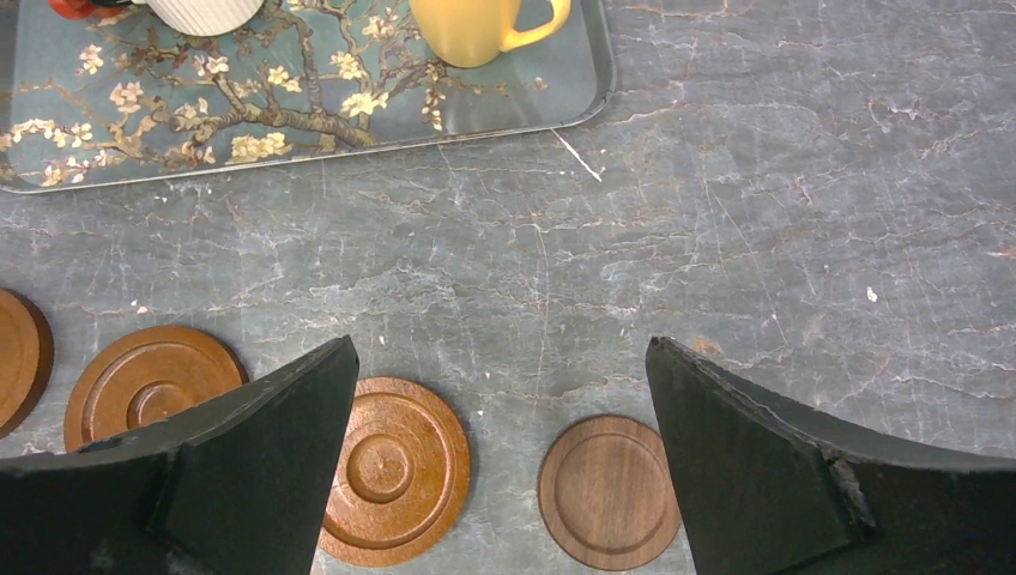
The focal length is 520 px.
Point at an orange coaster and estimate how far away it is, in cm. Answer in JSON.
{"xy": [163, 368], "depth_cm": 32.3}
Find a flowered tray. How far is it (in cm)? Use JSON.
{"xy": [139, 102], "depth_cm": 37.1}
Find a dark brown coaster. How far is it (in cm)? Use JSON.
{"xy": [604, 491], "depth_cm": 31.3}
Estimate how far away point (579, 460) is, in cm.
31.7
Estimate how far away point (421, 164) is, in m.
0.368
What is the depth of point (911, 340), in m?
0.344
